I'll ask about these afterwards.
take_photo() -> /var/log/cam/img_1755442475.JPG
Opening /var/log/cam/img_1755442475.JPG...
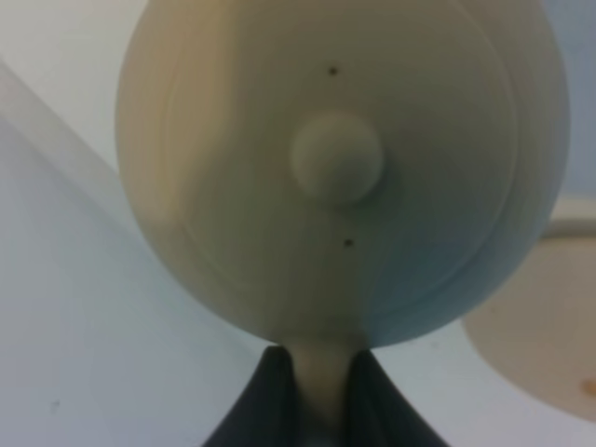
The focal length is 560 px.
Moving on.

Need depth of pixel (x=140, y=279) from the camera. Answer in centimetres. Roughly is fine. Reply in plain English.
Pixel (x=140, y=279) sits about 32cm away.
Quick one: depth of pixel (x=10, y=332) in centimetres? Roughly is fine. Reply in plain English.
Around 30cm.
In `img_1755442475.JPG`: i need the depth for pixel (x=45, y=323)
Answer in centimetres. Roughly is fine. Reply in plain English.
Approximately 31cm.
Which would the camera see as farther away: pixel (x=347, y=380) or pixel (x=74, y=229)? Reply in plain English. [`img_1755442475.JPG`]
Probably pixel (x=74, y=229).
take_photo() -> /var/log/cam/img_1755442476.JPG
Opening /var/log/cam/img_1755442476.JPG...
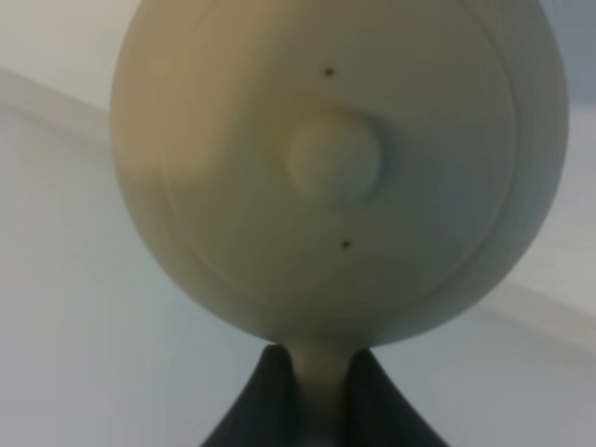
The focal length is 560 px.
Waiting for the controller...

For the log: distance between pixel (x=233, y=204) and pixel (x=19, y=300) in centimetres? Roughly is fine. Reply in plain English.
Estimated: 24cm.
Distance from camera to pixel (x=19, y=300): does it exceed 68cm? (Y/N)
N.
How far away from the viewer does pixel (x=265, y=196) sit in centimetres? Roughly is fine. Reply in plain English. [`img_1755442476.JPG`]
Looks like 11cm.
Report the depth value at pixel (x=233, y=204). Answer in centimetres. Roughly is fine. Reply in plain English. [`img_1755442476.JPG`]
Pixel (x=233, y=204) sits about 11cm away.
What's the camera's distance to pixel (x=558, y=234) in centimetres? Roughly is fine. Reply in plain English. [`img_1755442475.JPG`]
Roughly 19cm.
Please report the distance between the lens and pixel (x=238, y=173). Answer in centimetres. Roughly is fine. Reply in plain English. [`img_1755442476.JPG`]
Close to 11cm.
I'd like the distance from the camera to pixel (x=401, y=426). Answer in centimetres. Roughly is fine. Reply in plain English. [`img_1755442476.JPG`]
Roughly 9cm from the viewpoint.
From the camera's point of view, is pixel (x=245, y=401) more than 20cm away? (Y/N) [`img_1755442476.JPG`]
N.
